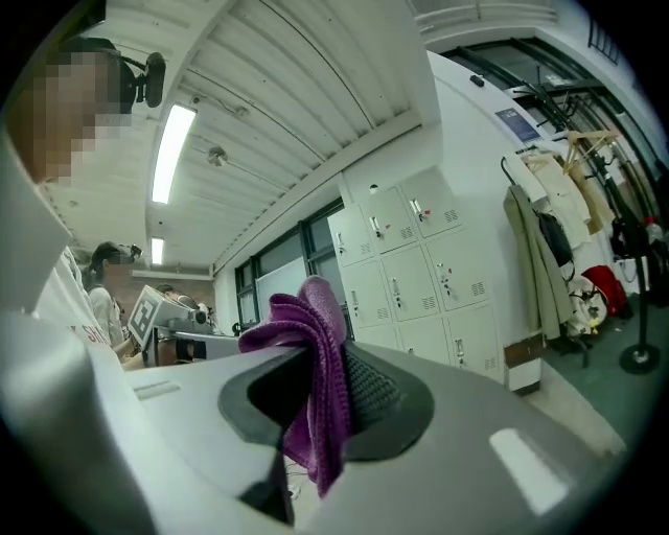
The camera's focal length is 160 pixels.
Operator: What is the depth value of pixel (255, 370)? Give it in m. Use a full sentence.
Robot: The distance between the lens and pixel (255, 370) is 0.06 m.
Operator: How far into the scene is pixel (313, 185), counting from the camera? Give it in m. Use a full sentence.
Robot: The estimated depth of pixel (313, 185) from the camera is 2.04 m.
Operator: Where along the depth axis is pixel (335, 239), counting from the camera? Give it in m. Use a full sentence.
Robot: From the viewpoint of this photo, pixel (335, 239) is 1.25 m away.
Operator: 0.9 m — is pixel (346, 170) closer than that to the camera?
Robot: no
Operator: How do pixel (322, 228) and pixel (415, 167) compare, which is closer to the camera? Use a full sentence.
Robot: The nearer to the camera, of pixel (322, 228) and pixel (415, 167), is pixel (415, 167).
